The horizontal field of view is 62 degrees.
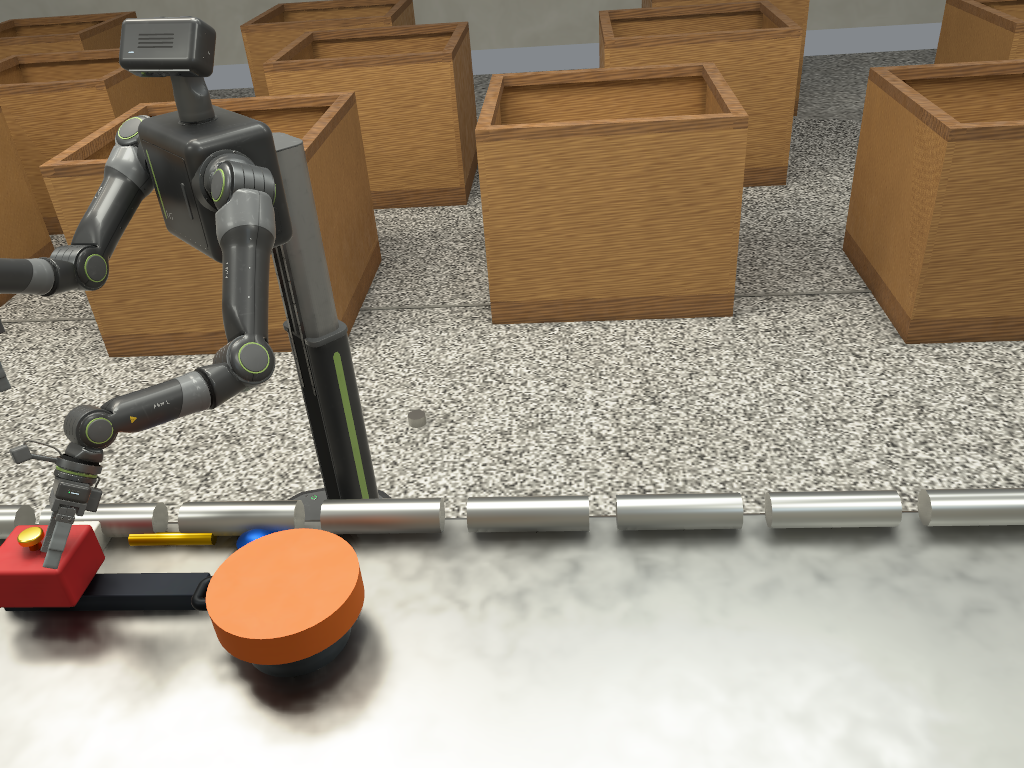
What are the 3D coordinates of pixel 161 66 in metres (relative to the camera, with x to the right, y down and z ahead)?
(-0.677, -0.613, 1.653)

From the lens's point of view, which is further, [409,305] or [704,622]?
[409,305]

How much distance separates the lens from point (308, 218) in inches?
77.93

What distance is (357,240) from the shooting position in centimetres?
427.2

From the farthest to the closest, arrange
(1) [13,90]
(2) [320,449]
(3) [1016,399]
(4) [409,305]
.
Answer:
(1) [13,90] > (4) [409,305] > (3) [1016,399] > (2) [320,449]

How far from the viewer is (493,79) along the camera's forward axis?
4.314 meters

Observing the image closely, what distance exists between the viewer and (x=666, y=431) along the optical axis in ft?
10.653

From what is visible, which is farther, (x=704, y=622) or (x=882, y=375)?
(x=882, y=375)

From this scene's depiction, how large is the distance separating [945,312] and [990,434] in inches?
26.72

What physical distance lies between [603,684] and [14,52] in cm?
721.4

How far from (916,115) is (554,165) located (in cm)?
148.1

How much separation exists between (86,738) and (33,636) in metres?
0.269

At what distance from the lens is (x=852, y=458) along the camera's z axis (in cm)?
303.7

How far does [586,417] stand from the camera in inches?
132.29

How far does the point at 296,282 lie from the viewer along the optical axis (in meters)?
2.044

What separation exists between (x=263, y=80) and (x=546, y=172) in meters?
3.726

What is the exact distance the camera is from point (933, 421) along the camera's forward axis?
318.9 cm

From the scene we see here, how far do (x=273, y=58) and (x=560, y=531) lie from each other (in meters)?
4.478

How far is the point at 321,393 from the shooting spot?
2.200 m

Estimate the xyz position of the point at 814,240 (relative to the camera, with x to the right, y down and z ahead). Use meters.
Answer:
(1.633, -0.775, 4.624)

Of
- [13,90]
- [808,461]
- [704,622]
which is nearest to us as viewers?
[704,622]

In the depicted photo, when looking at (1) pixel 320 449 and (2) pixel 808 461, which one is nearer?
(1) pixel 320 449

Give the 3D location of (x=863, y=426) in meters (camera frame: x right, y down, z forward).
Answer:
(1.310, 0.158, 3.191)
